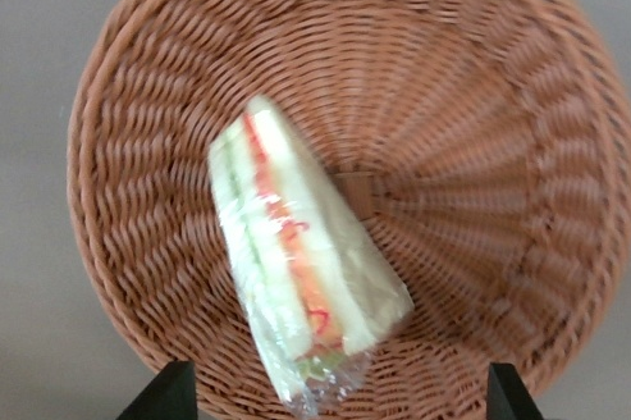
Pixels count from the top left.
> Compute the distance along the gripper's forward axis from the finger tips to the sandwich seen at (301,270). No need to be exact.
0.05 meters forward.
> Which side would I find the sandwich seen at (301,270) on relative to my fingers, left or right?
Hmm, left.
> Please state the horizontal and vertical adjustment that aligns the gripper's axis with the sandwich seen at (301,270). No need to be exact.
You'd move 0.02 meters left and 0.02 meters up.
